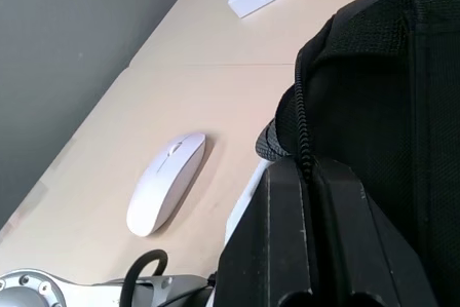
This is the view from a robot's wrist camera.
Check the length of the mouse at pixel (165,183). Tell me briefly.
Probably 10.9 centimeters.
